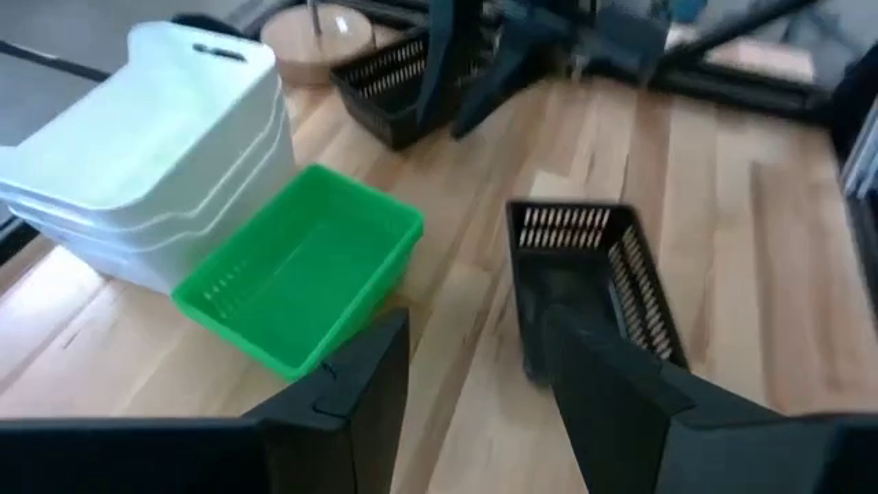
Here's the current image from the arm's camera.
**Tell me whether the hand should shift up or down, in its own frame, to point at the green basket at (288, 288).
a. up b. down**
b

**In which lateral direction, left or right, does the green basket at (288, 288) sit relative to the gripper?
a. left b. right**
a

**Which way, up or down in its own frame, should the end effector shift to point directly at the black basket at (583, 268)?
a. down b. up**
a

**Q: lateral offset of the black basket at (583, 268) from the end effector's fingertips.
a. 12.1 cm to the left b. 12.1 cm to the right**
b

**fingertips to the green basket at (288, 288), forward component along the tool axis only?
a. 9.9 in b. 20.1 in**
a

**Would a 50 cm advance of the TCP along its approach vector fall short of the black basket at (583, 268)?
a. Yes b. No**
b

